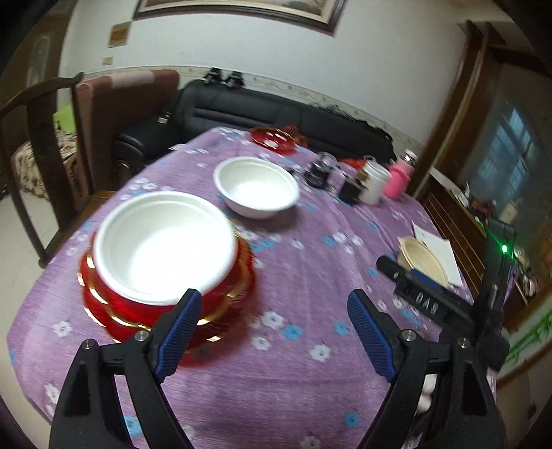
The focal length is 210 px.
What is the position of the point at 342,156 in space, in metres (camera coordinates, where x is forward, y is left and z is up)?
(1.500, -0.511, 0.587)

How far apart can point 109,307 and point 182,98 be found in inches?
66.62

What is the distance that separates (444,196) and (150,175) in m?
1.600

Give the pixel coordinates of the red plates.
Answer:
(221, 310)

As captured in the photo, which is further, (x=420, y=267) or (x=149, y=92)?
(x=149, y=92)

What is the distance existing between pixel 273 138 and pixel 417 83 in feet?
5.563

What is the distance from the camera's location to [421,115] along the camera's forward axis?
1.398 metres

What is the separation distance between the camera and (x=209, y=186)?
0.403 m

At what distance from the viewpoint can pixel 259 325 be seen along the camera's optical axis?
0.757 ft

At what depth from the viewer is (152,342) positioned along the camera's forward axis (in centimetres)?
6.6

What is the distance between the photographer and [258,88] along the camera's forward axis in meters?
1.456

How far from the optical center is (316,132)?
4.690 feet

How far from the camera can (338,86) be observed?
138.5cm

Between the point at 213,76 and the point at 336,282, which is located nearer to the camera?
the point at 336,282

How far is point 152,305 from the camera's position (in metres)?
0.127

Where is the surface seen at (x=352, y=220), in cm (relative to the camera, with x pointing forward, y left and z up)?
(46.9, -17.8, 2.8)

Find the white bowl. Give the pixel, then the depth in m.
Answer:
(161, 241), 0.210 m

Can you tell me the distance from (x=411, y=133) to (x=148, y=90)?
2.235 metres

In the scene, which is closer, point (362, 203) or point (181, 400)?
point (181, 400)
